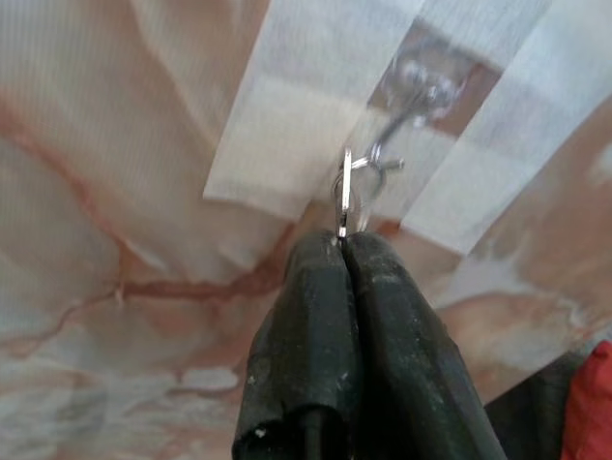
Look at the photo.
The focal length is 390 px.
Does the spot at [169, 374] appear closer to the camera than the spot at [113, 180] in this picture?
No.
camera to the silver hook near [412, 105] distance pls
Approx. 4.9 inches.
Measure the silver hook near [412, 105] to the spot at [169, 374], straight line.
Approx. 7.3 inches.
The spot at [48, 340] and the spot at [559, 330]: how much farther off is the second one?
Approx. 2.2 inches.
